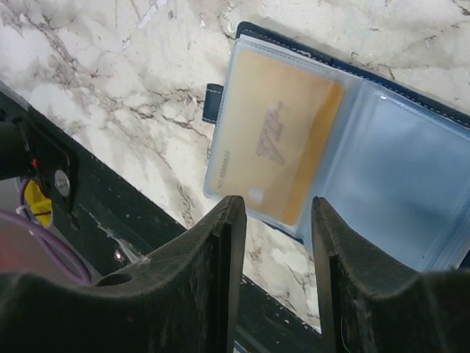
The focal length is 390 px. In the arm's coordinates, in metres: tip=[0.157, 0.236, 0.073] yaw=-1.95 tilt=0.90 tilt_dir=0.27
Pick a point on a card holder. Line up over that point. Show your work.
Card holder: at (413, 167)
Where the gripper would land: (343, 177)
Error right in the picture: about 0.034 m
Error up in the picture: about 0.009 m
Picture right, in the arm's axes = (cos(yaw), sin(yaw)) = (cos(-1.95), sin(-1.95)) = (-0.370, -0.929)
Picture up, in the arm's axes = (-sin(yaw), cos(yaw)) = (0.929, -0.370)
Move = error right * picture right + error up * picture up = 0.034 * (-0.370, -0.929) + 0.009 * (0.929, -0.370) = (-0.004, -0.035) m
Goal = tip + move = (0.157, 0.236) + (-0.004, -0.035) = (0.153, 0.201) m
Distance to move = sqrt((-0.004)^2 + (-0.035)^2) = 0.035 m
Lined up already (within 0.02 m)? 0.035 >= 0.02, so no
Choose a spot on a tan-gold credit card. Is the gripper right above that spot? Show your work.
Tan-gold credit card: at (284, 99)
Where the gripper would land: (343, 177)
Error right in the picture: about -0.027 m
Error up in the picture: about 0.037 m
Picture right, in the arm's axes = (cos(yaw), sin(yaw)) = (cos(-1.95), sin(-1.95)) = (-0.370, -0.929)
Picture up, in the arm's axes = (-sin(yaw), cos(yaw)) = (0.929, -0.370)
Move = error right * picture right + error up * picture up = -0.027 * (-0.370, -0.929) + 0.037 * (0.929, -0.370) = (0.044, 0.011) m
Goal = tip + move = (0.157, 0.236) + (0.044, 0.011) = (0.201, 0.247) m
Distance to move = sqrt(0.044^2 + 0.011^2) = 0.045 m
Lined up (within 0.02 m)? 0.045 >= 0.02, so no
